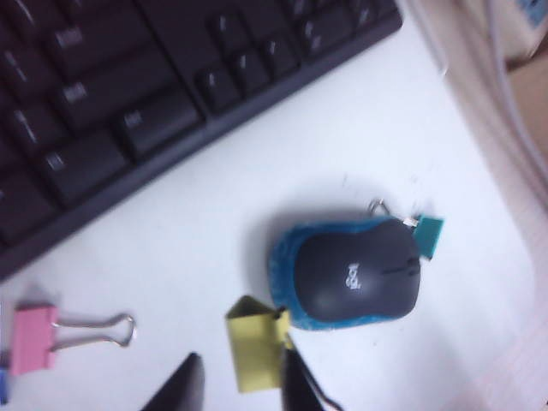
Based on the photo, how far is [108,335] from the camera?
0.173 m

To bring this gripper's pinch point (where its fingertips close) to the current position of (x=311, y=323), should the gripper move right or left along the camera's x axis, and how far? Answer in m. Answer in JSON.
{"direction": "right", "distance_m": 0.024}

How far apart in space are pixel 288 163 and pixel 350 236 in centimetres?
5.6

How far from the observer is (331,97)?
231mm

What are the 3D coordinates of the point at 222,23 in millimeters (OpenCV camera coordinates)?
(-27, -85, 182)

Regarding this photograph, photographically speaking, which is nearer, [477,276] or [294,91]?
[294,91]

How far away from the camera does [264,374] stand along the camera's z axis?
10.8 centimetres

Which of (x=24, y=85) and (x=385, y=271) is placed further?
(x=385, y=271)

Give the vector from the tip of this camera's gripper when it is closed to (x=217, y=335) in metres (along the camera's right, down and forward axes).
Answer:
(-0.022, 0.026, 0.098)

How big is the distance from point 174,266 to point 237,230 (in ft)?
0.119

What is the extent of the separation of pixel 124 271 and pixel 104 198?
3.7cm

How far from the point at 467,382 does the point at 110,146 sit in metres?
0.259

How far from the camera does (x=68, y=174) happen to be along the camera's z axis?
0.497 ft

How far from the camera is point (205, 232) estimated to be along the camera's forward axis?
195 millimetres

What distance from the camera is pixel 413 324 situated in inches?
9.58

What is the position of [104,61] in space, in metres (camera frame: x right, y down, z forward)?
(-0.071, -0.058, 0.157)

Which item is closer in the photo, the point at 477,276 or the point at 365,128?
the point at 365,128

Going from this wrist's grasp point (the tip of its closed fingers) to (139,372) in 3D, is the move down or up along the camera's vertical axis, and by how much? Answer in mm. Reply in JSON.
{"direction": "down", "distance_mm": 37}

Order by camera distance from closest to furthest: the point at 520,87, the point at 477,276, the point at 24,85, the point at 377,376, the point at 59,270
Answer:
the point at 24,85, the point at 59,270, the point at 377,376, the point at 477,276, the point at 520,87

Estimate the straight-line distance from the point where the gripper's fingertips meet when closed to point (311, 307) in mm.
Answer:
92

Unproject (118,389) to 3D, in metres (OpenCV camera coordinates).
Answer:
(-0.072, 0.081, 0.174)

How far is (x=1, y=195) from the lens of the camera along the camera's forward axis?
14.1cm

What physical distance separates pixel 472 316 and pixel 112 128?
0.813ft

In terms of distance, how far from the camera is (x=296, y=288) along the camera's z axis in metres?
0.184

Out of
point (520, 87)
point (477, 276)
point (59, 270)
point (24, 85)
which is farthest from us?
point (520, 87)

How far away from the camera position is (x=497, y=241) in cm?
28.0
